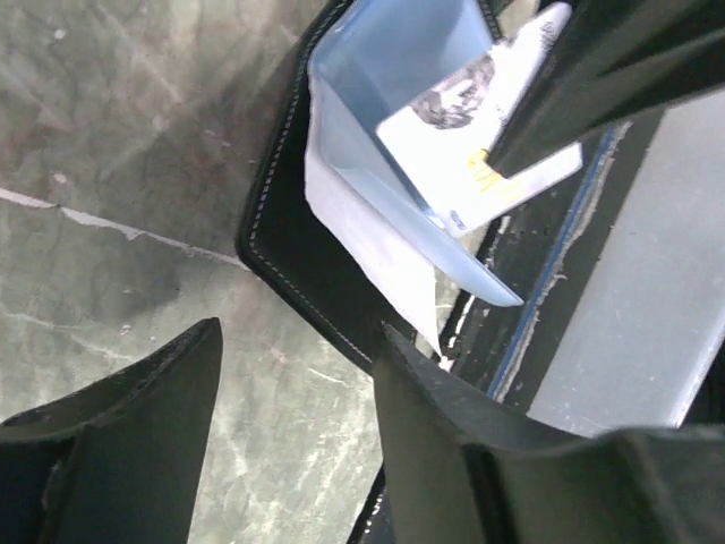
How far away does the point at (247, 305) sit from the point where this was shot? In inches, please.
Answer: 7.1in.
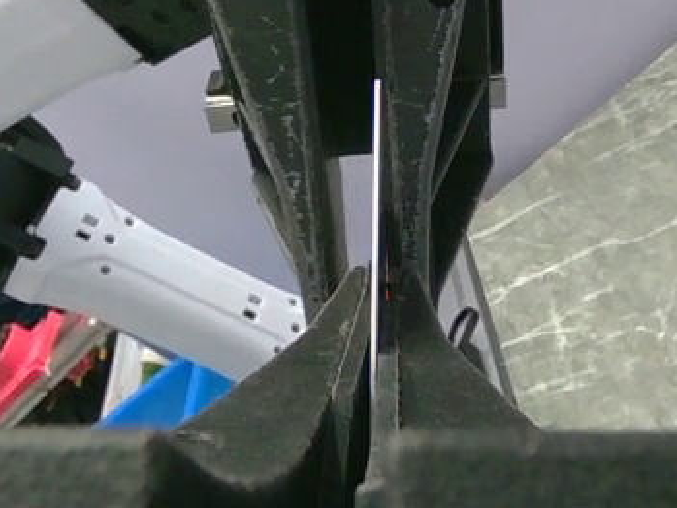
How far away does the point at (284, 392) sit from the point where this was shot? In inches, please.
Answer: 3.6in.
